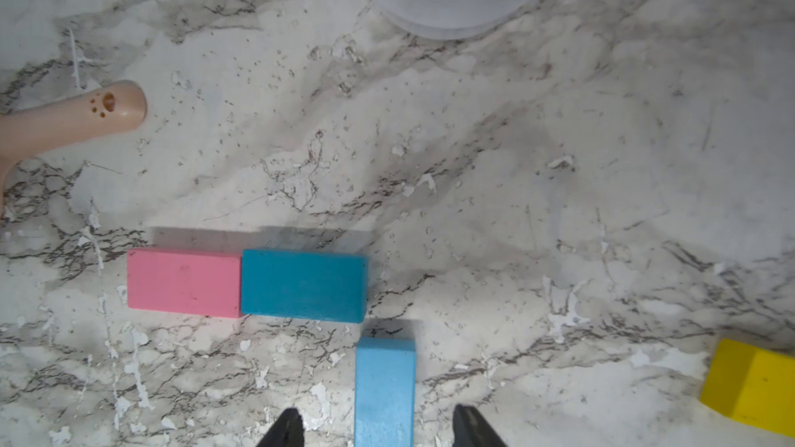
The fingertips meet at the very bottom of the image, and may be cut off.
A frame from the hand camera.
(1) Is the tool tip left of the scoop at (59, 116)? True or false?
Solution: false
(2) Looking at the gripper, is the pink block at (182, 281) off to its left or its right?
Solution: Going by the photo, left.
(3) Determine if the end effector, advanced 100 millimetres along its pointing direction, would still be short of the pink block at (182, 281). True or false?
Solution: false
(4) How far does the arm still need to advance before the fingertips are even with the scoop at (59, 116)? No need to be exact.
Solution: I'd say 0.10 metres.
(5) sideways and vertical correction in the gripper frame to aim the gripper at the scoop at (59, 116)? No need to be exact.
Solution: Move 0.16 metres left and 0.08 metres up.
